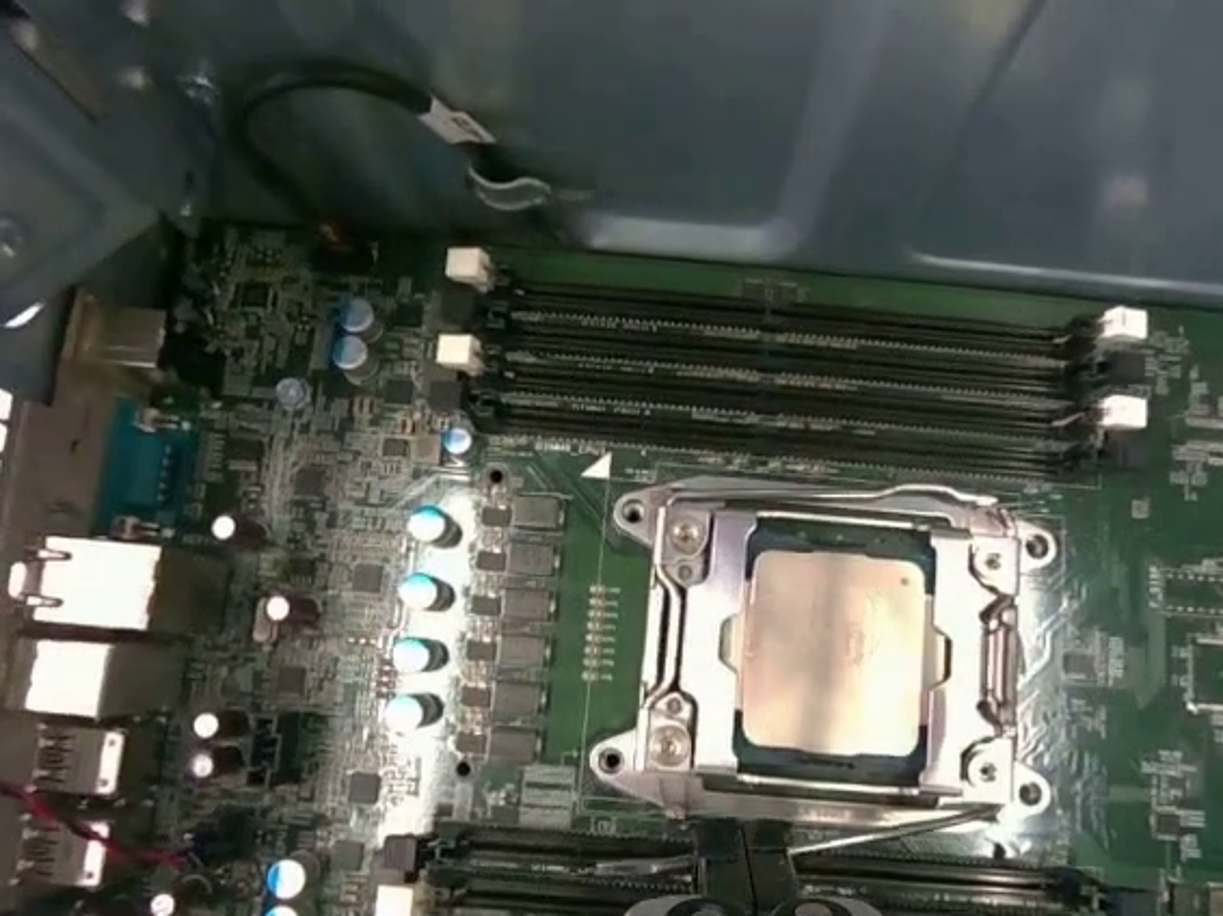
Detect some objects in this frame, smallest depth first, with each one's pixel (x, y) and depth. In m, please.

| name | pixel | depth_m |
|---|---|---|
| black cable | [281, 83] | 0.148 |
| red wire | [44, 811] | 0.169 |
| silver CPU processor | [824, 655] | 0.186 |

